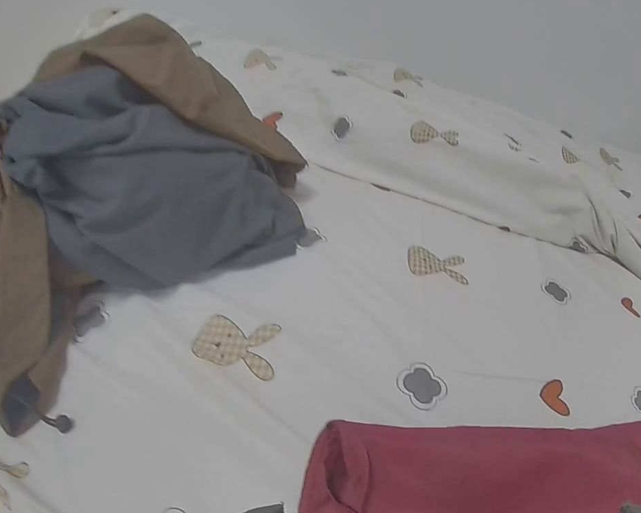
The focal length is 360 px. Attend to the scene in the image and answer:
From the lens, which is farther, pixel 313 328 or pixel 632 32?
pixel 632 32

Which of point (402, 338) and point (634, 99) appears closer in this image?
point (402, 338)

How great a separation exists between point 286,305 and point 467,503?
0.25 meters

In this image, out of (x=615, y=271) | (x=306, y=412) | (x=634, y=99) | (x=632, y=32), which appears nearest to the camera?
(x=306, y=412)

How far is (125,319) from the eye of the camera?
0.35m

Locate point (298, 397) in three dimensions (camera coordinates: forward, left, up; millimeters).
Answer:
(291, 23, -116)

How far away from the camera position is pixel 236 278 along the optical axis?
1.302 ft

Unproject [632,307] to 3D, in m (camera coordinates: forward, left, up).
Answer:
(0.403, -0.469, -0.057)

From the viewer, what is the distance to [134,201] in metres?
0.31

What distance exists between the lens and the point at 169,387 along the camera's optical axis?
0.30m

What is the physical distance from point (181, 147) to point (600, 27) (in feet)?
3.38

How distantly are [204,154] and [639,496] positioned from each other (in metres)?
0.52

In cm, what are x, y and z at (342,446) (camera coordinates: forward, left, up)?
(22.8, -0.9, -13.0)

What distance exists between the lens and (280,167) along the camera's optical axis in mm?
487

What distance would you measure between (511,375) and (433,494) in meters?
0.17

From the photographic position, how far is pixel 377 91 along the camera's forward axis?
0.69 m

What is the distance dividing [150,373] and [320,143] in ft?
1.54

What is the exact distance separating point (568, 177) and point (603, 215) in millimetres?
89

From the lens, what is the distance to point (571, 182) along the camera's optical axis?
492 millimetres

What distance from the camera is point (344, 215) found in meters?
0.50

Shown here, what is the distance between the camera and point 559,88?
821 mm

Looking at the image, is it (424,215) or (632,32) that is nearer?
(424,215)

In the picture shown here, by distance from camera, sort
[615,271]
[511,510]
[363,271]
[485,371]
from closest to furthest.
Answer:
[511,510] < [485,371] < [363,271] < [615,271]
